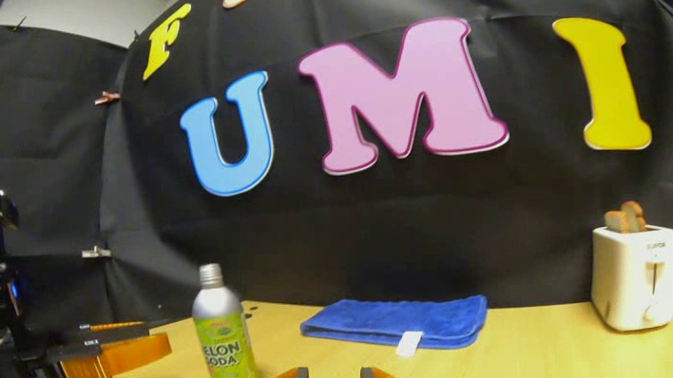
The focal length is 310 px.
Input: I want to know how far the point at column 119, row 261 is from the camera. Roughly is fine.
Output: 1.06 metres
Input: camera to the point at column 203, row 32 distance pls
Roughly is fine.
Output: 0.96 metres
Input: Is the separation between the point at column 366, row 349 and the camera under 0.3 metres?
Output: nope
Input: I want to know how far the point at column 225, row 304 is from the camera. Roughly is fine.
Output: 0.31 metres
Input: I need to know which is nearer the camera, the point at column 316, row 98 or the point at column 101, row 217.
Output: the point at column 316, row 98
Input: Along the viewing direction, how far away is the point at column 126, row 318? Roughly is fine.
Output: 1.02 metres
Input: how far is it the point at column 225, row 304 to the point at column 203, row 32
Roughly is fine.
Output: 1.13 metres
